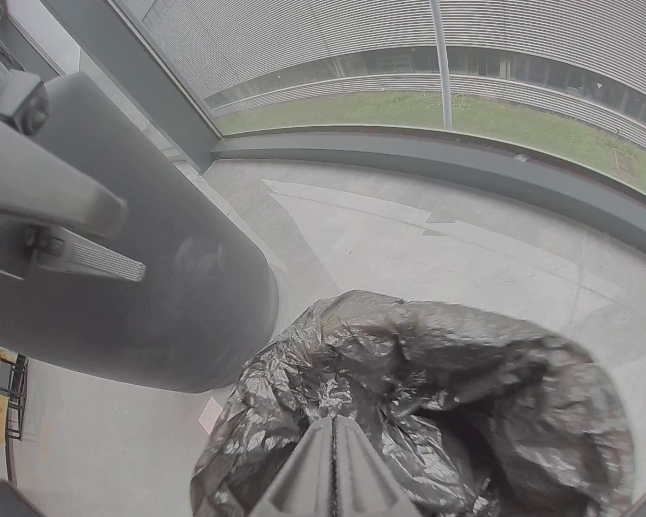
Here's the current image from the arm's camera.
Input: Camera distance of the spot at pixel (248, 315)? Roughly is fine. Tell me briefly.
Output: 34 cm, roughly.
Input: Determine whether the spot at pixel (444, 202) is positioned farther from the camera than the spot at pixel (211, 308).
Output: Yes.
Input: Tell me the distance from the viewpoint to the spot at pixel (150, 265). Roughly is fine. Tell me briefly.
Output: Maybe 21 cm.
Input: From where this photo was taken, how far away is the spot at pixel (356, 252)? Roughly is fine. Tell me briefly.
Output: Around 44 cm.
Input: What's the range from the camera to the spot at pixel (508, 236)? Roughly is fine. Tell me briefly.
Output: 34 cm.
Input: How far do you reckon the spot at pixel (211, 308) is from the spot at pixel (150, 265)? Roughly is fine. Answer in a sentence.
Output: I'd say 9 cm.
